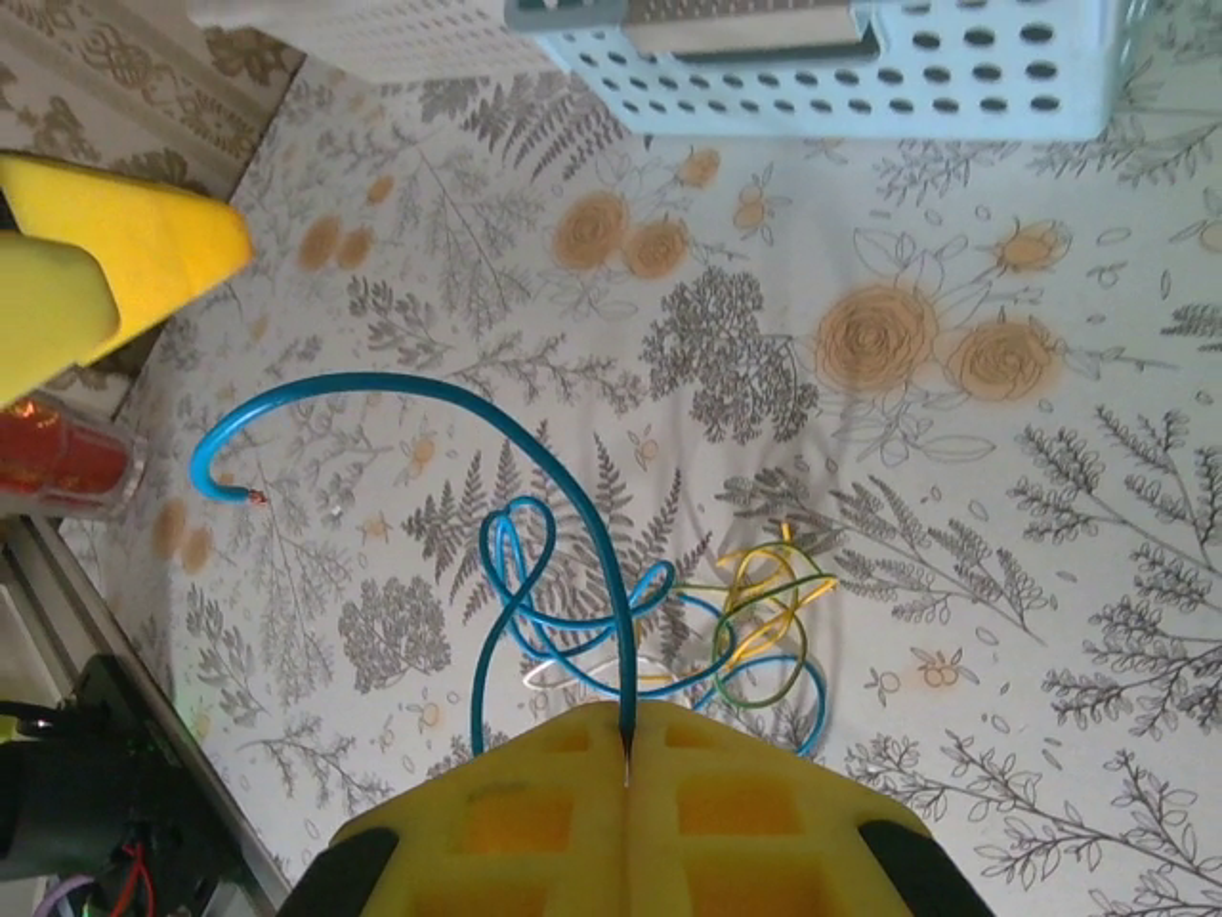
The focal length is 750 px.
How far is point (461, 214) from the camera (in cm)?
39.7
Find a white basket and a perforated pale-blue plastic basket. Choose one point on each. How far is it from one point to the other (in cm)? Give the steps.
White basket: at (409, 39), depth: about 36.5 cm
Perforated pale-blue plastic basket: at (961, 67), depth: about 22.0 cm
Gap across the image: about 22.4 cm
Depth gap = 36.5 - 22.0 = 14.5 cm
Distance = sqrt(gap across the image^2 + depth gap^2) = sqrt(22.4^2 + 14.5^2) = 26.7 cm
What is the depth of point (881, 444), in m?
0.244
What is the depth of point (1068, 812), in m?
0.190
